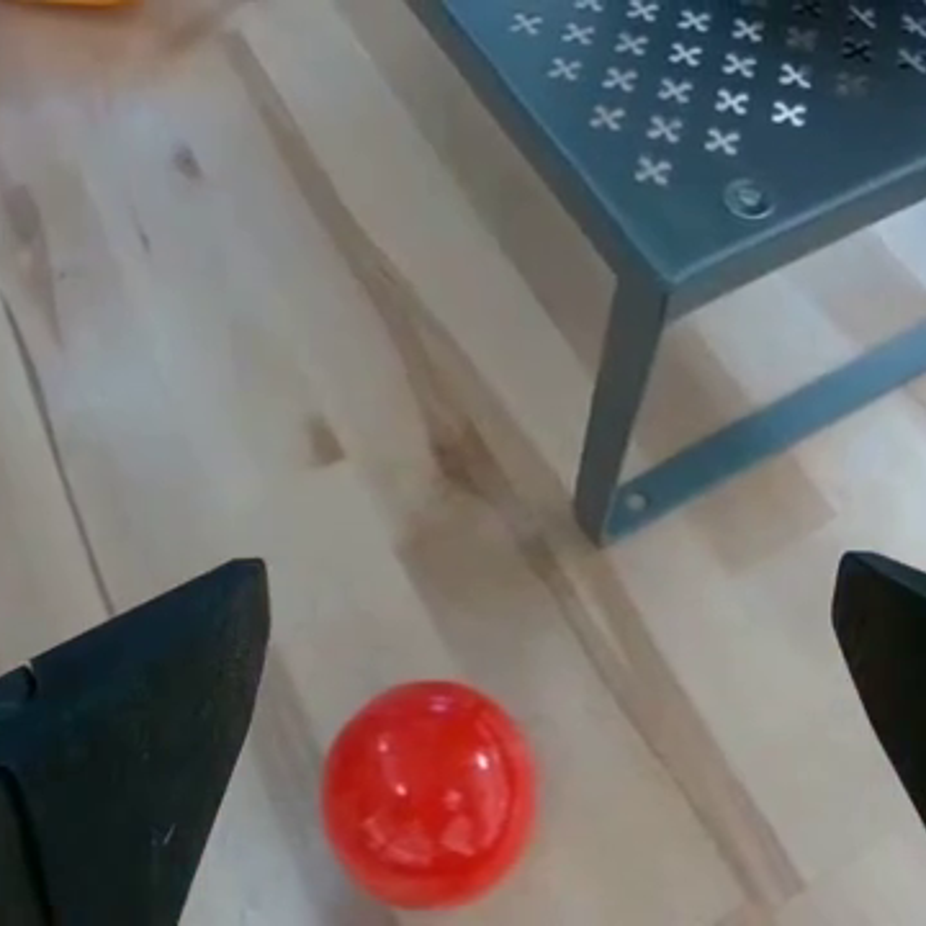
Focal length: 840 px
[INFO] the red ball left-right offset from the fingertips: Left by 2.6 cm
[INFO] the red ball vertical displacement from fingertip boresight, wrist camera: Down by 8.3 cm
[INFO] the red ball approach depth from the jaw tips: 6.2 cm
